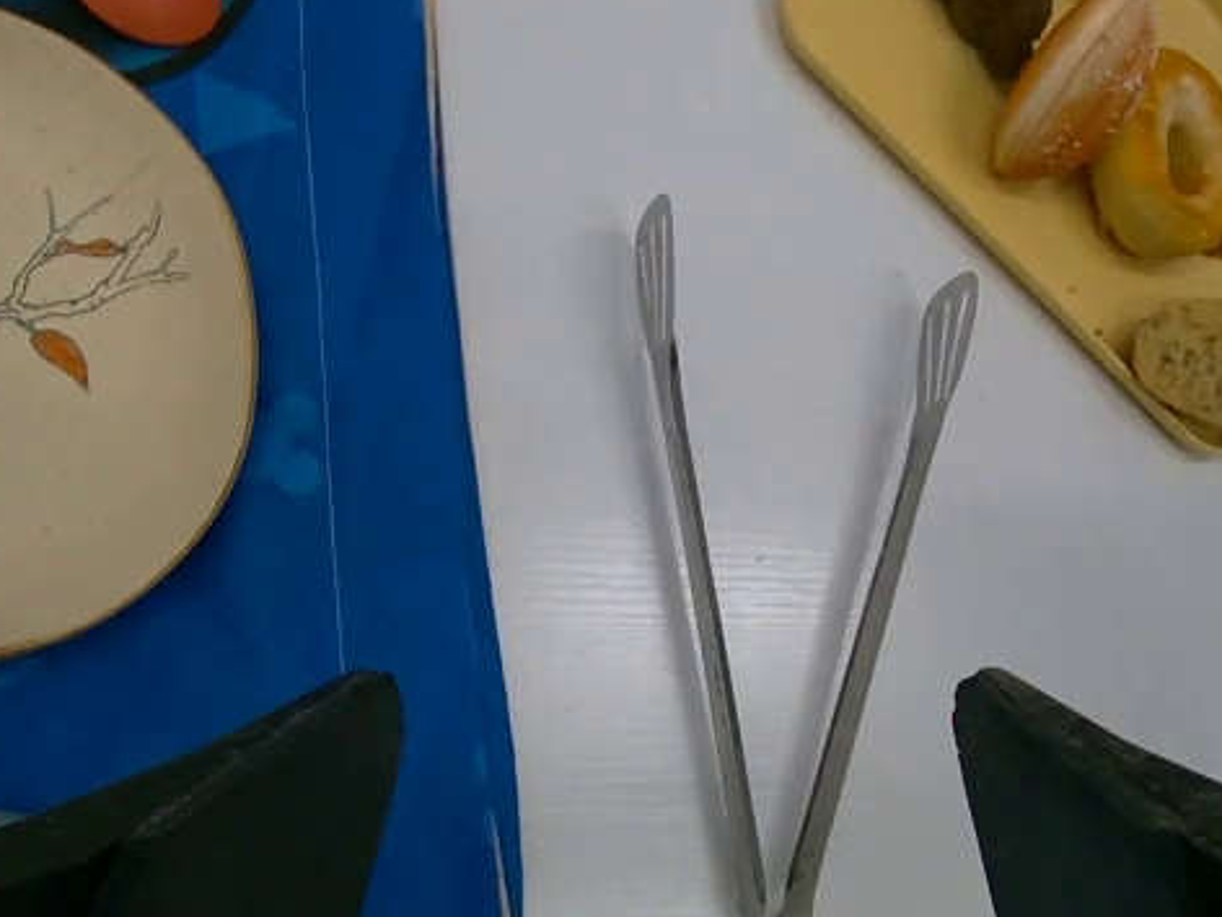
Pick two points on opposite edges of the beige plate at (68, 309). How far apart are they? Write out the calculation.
Physical size ≈ 17.9 cm
Edge pixels: (68, 45), (68, 633)
Size in pixels = 633 - 45 = 588 px
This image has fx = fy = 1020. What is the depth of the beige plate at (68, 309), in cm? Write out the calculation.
Depth = focal length × physical size / size in pixels = 1020 × 17.9 / 588 = 31.1 cm
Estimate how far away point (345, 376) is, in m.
0.335
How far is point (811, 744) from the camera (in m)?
0.391
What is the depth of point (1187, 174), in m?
0.463
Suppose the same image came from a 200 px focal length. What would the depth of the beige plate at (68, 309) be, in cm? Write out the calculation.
Depth = focal length × physical size / size in pixels = 200 × 17.9 / 588 = 6.1 cm
